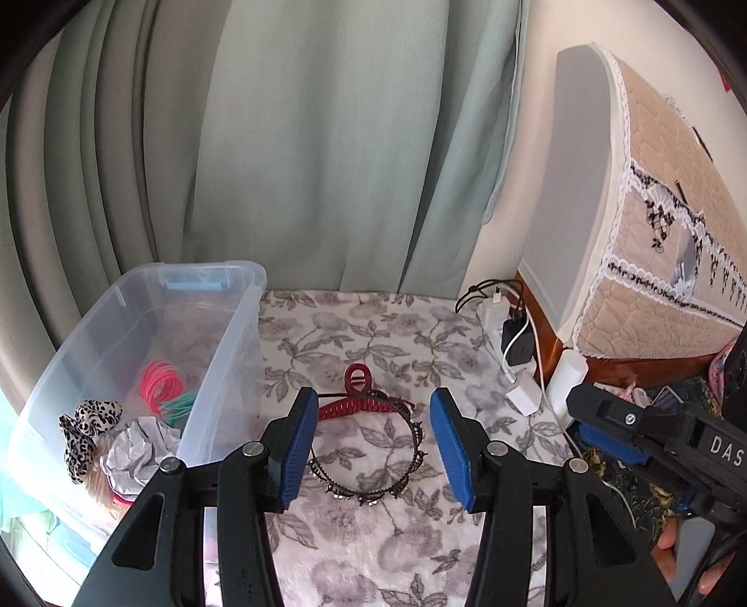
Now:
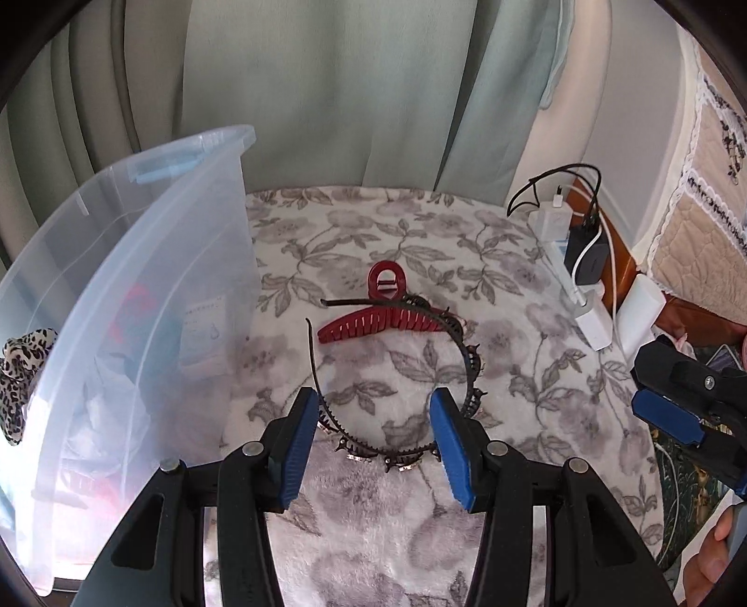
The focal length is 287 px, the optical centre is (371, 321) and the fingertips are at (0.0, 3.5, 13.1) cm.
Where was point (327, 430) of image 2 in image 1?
[319, 479]
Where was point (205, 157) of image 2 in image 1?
[227, 283]
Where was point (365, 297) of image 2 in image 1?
[342, 391]
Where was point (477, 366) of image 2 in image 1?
[420, 436]
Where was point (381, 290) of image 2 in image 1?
[354, 383]
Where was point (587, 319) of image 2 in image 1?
[514, 393]
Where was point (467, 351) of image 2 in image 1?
[413, 426]
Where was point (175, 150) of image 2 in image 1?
[200, 269]
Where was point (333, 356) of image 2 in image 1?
[321, 430]
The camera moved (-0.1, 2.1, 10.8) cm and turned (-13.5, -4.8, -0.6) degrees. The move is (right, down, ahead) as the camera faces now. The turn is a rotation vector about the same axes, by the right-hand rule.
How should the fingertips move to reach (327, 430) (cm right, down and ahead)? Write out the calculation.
Same point in image 1: (319, 479)
Lens distortion: too large to triangulate
Depth by eye ≈ 19.6 cm
Right of the camera ≈ -3.2 cm
Down from the camera ≈ 7.9 cm
Offset = (right, down, depth) - fingertips = (-3.2, 7.9, 19.6) - (0.0, 3.5, 13.1) = (-3.2, 4.4, 6.5) cm
Between the fingers? no
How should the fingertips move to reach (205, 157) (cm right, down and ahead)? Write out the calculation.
Same point in image 1: (227, 283)
Lens distortion: too large to triangulate
Depth by eye ≈ 18.0 cm
Right of the camera ≈ -13.8 cm
Down from the camera ≈ -13.7 cm
Offset = (right, down, depth) - fingertips = (-13.8, -13.7, 18.0) - (0.0, 3.5, 13.1) = (-13.8, -17.2, 4.9) cm
Between the fingers? no
